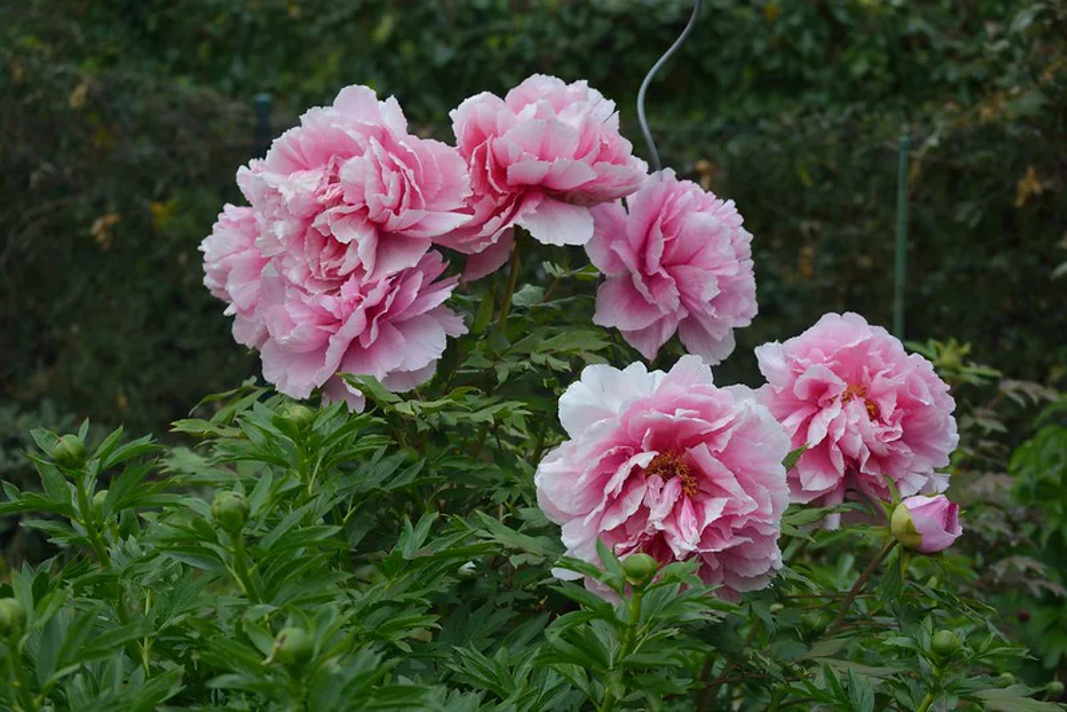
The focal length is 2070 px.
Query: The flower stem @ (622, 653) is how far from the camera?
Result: Its depth is about 122.0 cm.
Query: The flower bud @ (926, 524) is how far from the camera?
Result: Its depth is about 136.7 cm.
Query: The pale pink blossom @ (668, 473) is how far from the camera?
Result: Its depth is about 133.1 cm.
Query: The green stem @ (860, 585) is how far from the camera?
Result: Its depth is about 147.2 cm.
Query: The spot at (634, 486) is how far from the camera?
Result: Its depth is about 131.8 cm.
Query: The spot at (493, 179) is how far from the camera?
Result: Its depth is about 144.9 cm.
